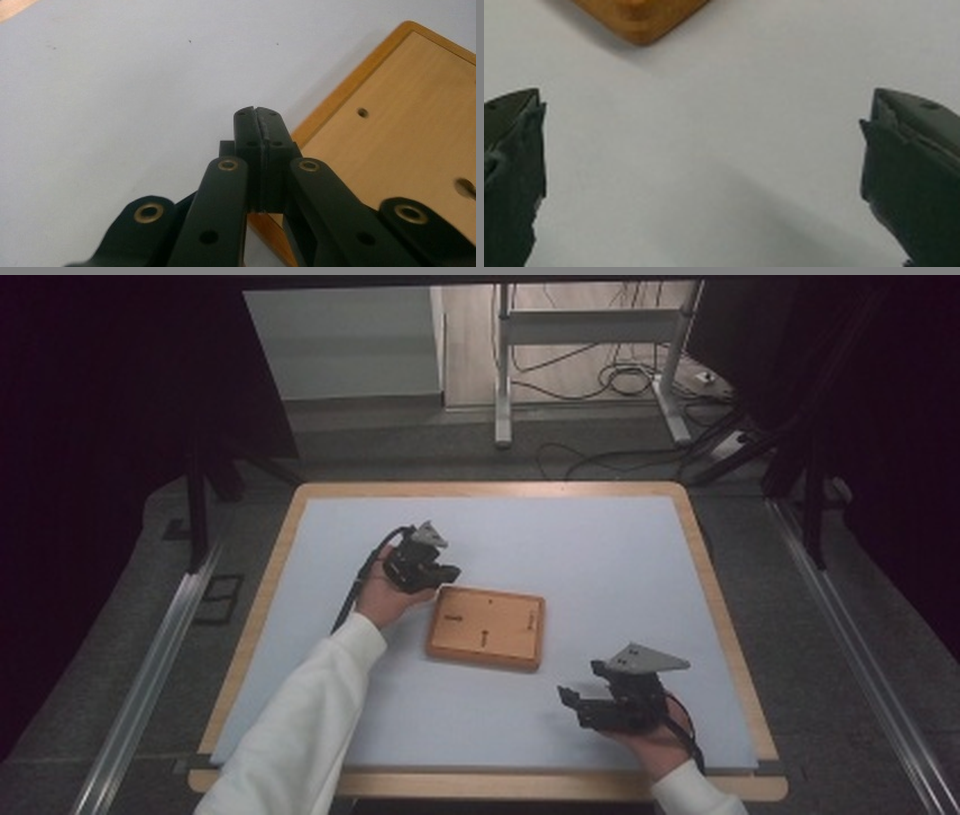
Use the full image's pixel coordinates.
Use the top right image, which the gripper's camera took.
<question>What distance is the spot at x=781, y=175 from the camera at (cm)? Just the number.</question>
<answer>14.2</answer>
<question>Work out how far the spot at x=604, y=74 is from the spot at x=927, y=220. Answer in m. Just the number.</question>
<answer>0.109</answer>
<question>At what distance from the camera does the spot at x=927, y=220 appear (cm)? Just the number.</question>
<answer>8.4</answer>
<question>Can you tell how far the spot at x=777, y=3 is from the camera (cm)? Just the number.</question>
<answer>17.3</answer>
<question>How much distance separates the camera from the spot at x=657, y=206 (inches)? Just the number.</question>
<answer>5.5</answer>
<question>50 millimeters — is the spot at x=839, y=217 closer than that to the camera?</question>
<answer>No</answer>
